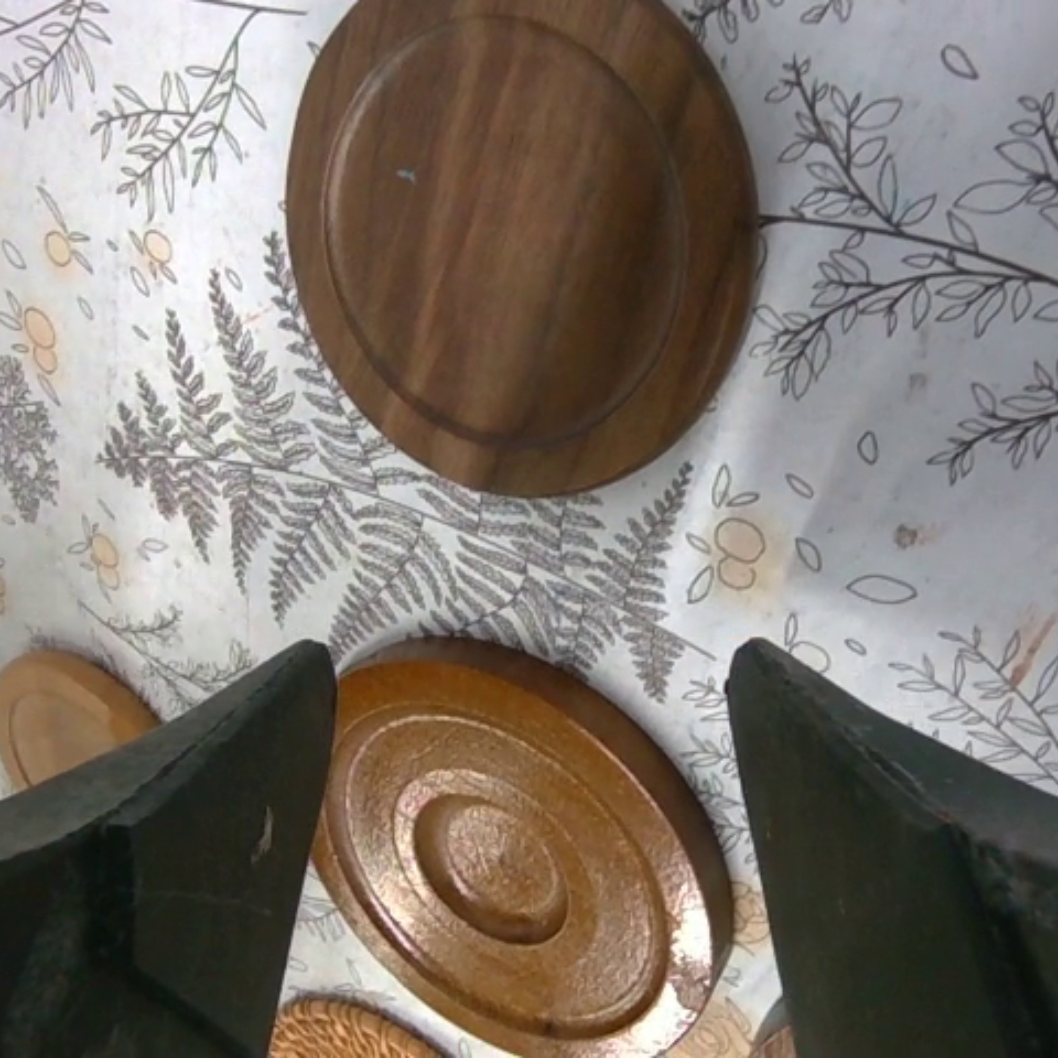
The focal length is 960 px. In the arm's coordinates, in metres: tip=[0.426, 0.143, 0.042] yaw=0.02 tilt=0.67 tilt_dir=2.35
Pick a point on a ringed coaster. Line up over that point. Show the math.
Ringed coaster: pixel (523, 214)
Spot straight below the gripper: (627, 569)
Gap right in the picture ≈ -0.018 m
Gap up in the picture ≈ 0.063 m
Picture right, in the arm's axes = (cos(yaw), sin(yaw)) = (cos(0.02), sin(0.02)) = (1.000, 0.020)
Picture up, in the arm's axes = (-sin(yaw), cos(yaw)) = (-0.020, 1.000)
Move = gap right * picture right + gap up * picture up = -0.018 * (1.000, 0.020) + 0.063 * (-0.020, 1.000) = (-0.019, 0.063) m
New position = tip + move = (0.426, 0.143) + (-0.019, 0.063) = (0.407, 0.206) m
Distance to move = sqrt((-0.019)^2 + 0.063^2) = 0.066 m
Lined up before moving (within 0.02 m)? 0.066 >= 0.02, so no
